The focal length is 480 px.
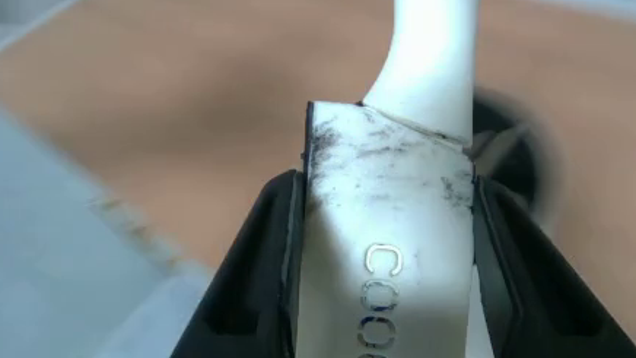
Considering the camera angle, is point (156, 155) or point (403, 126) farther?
point (156, 155)

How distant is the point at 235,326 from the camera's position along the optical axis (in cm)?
8.5

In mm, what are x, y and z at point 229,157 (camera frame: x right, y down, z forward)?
(-109, -26, 606)

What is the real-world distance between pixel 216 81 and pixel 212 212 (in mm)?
249

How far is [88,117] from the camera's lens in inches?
28.80

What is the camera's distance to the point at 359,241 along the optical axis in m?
0.12

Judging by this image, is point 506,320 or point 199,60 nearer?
point 506,320

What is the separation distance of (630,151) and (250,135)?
1.458ft

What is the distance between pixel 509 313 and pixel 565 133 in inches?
19.65

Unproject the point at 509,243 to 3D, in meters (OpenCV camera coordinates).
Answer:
(0.041, 0.014, 0.098)

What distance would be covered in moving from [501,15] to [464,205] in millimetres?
658

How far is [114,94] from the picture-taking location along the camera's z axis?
0.76 meters

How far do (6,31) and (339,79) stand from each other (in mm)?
628

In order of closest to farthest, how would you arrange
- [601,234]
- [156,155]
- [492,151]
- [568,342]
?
[568,342], [492,151], [601,234], [156,155]

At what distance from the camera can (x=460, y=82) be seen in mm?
126

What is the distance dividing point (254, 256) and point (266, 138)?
0.52 m

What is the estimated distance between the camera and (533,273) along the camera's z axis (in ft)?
0.30

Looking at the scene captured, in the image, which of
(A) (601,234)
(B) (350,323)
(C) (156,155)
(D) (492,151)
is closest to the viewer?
(B) (350,323)

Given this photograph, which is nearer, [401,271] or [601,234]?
[401,271]

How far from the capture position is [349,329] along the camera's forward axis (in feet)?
0.38

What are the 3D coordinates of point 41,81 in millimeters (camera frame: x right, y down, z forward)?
(-460, -162, 832)

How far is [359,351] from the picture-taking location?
11.6 centimetres

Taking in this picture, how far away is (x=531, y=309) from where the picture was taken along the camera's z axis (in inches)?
3.24
